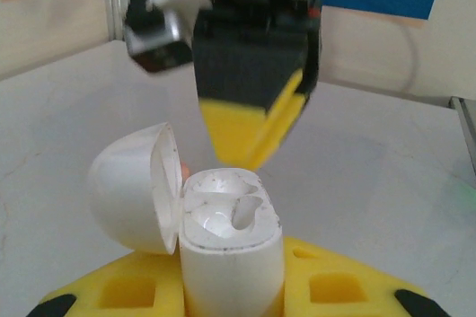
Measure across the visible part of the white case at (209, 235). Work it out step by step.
True span ~ 4.4 cm
Opposite edges: (122, 138), (273, 305)
Span in pixels = sqrt((273 - 122)**2 + (305 - 138)**2) = 225 px
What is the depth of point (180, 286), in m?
0.066
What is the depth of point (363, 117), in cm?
53.9
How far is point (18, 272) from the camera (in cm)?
27.2
